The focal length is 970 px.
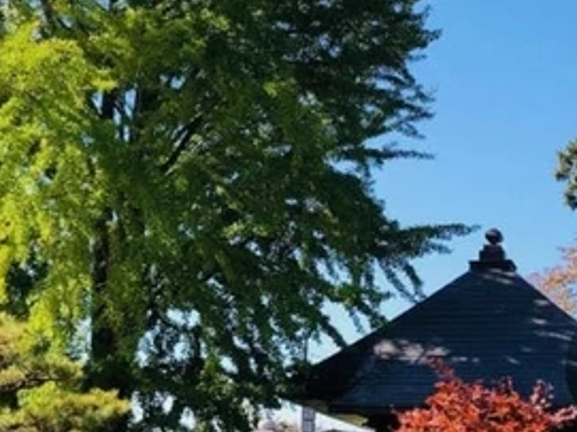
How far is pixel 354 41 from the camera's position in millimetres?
12872

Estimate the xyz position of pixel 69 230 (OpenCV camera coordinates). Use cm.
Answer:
(-227, 15, 1017)

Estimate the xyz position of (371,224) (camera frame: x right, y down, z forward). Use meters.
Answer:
(1.05, 0.11, 12.20)

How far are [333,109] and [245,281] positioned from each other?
8.54 feet

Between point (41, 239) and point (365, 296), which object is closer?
point (41, 239)

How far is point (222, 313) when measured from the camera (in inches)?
466

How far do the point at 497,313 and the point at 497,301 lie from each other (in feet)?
0.87

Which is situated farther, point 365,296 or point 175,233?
point 365,296

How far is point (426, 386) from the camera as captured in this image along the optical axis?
10750mm

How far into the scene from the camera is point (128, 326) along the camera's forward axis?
35.3ft

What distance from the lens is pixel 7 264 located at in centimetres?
1037

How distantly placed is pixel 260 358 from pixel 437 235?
3.03m

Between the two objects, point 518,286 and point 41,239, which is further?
point 518,286

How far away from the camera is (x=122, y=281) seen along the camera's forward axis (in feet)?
34.1

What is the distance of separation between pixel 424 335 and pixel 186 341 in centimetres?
317

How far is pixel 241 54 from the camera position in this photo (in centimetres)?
1077

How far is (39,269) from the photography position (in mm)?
12205

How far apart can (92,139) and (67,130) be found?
0.98 ft

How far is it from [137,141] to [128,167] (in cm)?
94

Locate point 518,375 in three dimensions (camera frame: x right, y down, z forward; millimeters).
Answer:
(2531, 1753, 10585)

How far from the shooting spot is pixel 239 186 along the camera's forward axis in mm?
11148
